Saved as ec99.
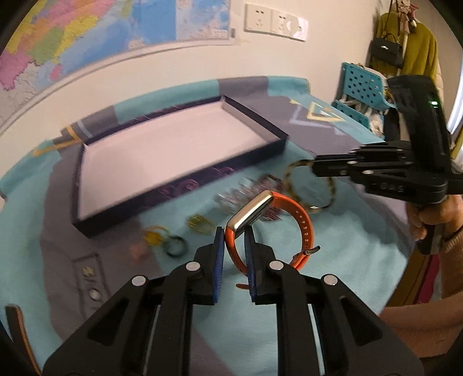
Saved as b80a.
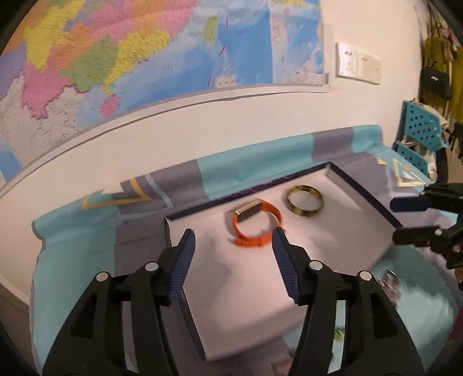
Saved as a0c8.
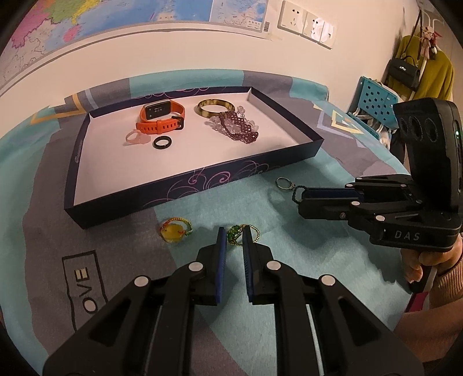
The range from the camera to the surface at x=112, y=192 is 5.6 inches.
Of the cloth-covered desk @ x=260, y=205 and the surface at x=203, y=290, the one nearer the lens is the surface at x=203, y=290.
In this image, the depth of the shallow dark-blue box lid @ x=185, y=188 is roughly 5.8 inches.
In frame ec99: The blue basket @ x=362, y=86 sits 22.2 inches from the camera.
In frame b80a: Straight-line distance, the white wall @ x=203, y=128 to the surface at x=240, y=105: 3.0 inches.
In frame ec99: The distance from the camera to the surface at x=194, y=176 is 7.4 inches.
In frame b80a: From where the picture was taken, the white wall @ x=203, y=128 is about 11.1 inches away.
